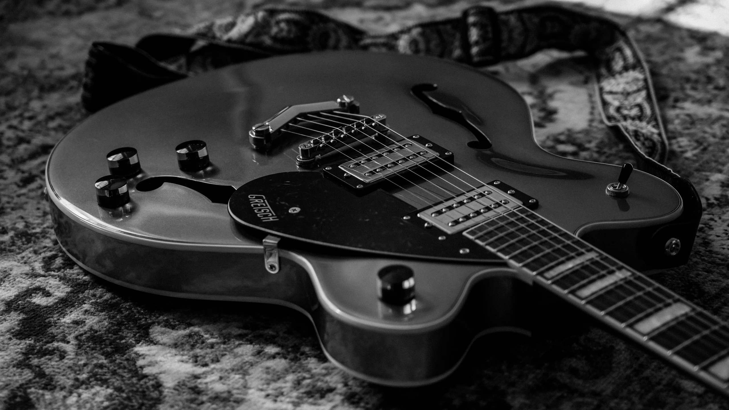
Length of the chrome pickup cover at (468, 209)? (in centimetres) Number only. 6.1
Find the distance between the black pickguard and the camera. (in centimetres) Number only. 69.8
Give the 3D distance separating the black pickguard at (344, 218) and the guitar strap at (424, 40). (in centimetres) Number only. 45.4
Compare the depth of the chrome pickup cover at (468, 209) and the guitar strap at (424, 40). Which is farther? guitar strap
